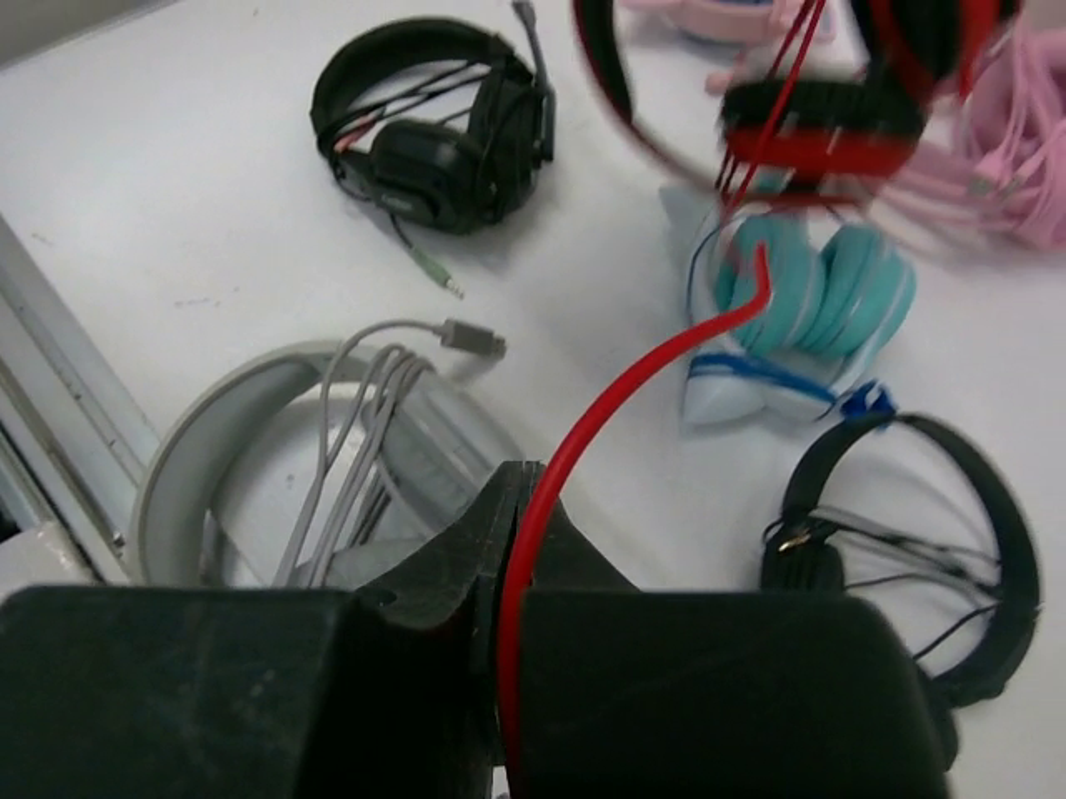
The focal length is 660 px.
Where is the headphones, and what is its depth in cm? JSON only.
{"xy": [445, 178], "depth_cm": 40.0}
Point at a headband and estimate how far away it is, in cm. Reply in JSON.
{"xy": [978, 678], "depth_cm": 35.0}
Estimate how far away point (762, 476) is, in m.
0.407
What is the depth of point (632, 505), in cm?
39.3
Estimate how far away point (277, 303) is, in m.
0.428
